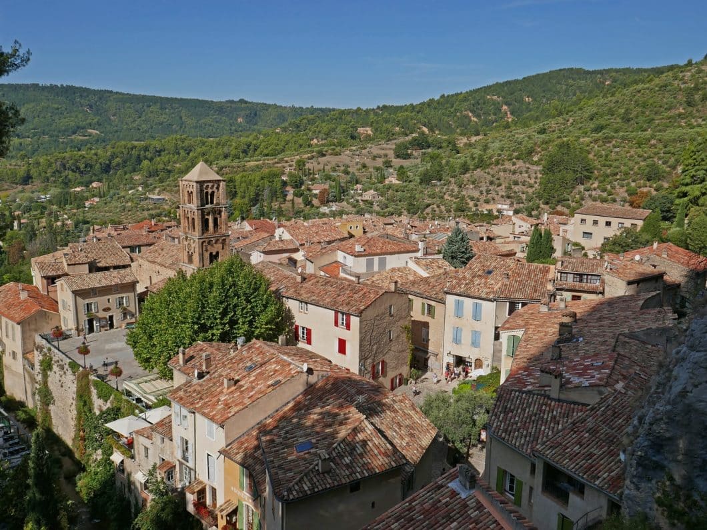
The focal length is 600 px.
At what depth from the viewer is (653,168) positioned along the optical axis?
7738 cm

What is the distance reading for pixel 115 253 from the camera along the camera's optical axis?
180 feet

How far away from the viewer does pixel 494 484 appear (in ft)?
52.1

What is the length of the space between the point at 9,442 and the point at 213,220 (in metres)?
21.0

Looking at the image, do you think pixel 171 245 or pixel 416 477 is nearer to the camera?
pixel 416 477

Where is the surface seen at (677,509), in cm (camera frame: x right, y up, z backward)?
(449, -339, -830)

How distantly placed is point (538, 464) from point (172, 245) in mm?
47618

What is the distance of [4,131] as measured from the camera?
42.4 feet

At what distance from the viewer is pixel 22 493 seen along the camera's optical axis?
25.1 m

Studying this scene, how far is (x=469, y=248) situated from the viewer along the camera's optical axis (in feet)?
168

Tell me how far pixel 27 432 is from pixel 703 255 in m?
46.9

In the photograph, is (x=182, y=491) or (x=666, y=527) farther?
(x=182, y=491)

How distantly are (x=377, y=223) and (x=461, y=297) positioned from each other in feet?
140

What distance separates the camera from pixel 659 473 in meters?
8.77

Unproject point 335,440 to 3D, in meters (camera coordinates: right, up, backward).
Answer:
(-0.53, -5.23, -17.83)

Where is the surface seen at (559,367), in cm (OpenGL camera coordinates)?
(611, -303, -1777)

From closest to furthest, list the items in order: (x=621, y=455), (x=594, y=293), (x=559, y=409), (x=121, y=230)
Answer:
1. (x=621, y=455)
2. (x=559, y=409)
3. (x=594, y=293)
4. (x=121, y=230)

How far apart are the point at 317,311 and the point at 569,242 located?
34788 mm

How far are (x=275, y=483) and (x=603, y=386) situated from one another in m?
9.08

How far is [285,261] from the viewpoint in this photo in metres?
54.2

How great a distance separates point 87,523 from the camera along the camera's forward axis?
28078 millimetres

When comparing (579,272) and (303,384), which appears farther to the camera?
(579,272)

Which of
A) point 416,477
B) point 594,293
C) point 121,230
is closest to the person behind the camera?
point 416,477
